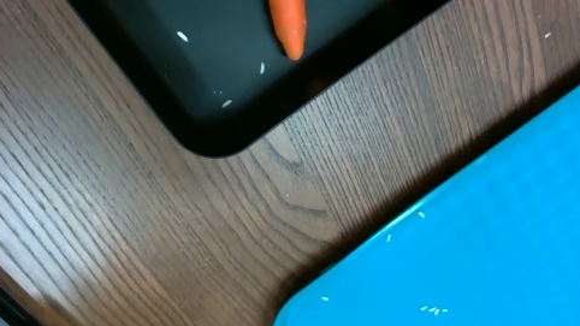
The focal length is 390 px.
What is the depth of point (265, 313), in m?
0.286
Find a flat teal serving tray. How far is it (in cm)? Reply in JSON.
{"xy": [483, 265], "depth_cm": 29.3}
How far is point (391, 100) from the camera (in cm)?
23.6
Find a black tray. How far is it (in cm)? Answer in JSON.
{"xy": [217, 83], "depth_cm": 21.4}
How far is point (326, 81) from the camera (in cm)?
20.1
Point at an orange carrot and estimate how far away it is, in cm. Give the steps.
Position in the image: (286, 22)
Opposite edges: (274, 30), (306, 30)
Apparent size = 306 - 274 = 32 px
Actual size ≈ 1.6 cm
Distance = focal length * actual size / apparent size = 390 * 1.6 / 32 = 19.5 cm
